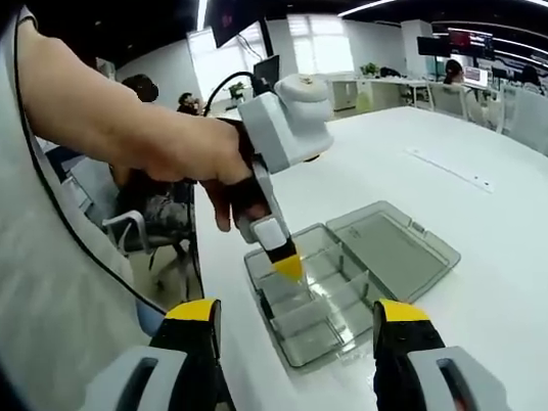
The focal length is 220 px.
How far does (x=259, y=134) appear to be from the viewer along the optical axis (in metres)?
0.15

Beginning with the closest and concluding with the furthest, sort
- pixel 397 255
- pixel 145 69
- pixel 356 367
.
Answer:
1. pixel 356 367
2. pixel 397 255
3. pixel 145 69

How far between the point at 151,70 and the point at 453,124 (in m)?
4.98

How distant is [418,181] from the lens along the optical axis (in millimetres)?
388

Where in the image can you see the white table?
(518, 264)

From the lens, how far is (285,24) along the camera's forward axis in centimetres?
356.9

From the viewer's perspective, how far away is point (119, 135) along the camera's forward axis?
0.411 feet

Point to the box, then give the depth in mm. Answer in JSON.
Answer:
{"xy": [355, 294], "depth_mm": 217}

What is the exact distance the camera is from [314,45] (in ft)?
12.86

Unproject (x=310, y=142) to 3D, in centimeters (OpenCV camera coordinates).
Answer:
(2.8, -4.9, 15.9)

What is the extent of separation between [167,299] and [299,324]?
132.5 centimetres

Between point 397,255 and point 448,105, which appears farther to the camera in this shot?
point 448,105

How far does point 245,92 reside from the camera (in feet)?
9.26

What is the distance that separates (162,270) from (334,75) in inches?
204.85

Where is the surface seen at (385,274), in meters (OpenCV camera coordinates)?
(0.136, 0.085, 0.229)

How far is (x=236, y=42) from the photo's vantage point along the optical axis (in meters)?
3.52

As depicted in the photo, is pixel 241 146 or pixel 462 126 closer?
pixel 241 146

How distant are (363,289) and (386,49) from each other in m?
6.46

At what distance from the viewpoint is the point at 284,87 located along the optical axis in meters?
0.14
